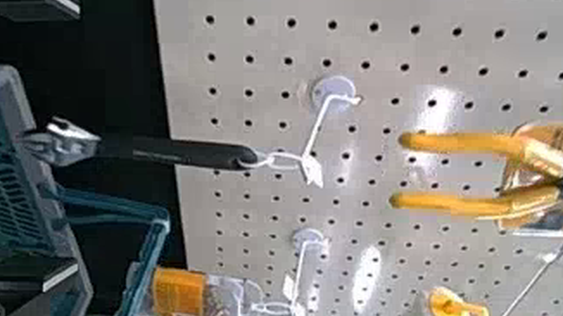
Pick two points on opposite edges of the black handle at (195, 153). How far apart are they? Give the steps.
Physical size: about 9.8 cm
Opposite edges: (98, 145), (256, 159)
Size in pixels = sqrt((256 - 98)^2 + (159 - 145)^2) = 159 px
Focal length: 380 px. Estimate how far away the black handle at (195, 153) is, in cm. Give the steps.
Depth = focal length * physical size / size in pixels = 380 * 9.8 / 159 = 23.4 cm
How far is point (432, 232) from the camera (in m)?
0.383
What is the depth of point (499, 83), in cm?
28.0
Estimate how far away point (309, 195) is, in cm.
36.5
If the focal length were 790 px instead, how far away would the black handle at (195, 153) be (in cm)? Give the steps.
Depth = focal length * physical size / size in pixels = 790 * 9.8 / 159 = 48.7 cm
